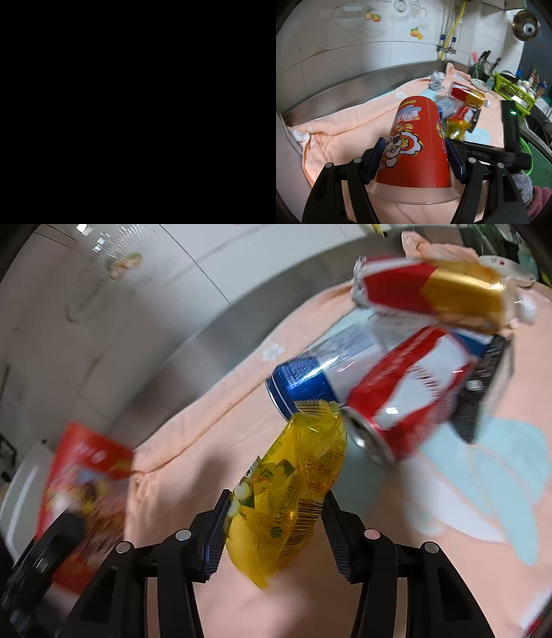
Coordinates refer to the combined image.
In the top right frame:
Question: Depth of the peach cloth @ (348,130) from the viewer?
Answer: ~26.7cm

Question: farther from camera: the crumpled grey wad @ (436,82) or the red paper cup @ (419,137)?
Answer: the crumpled grey wad

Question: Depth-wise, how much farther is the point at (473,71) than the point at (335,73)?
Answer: ~54.6cm

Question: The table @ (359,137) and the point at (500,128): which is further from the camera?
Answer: the point at (500,128)

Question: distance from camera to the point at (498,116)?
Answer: ~43.3cm

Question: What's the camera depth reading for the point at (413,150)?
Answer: ~7.9cm

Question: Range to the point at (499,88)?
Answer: ~58.7cm

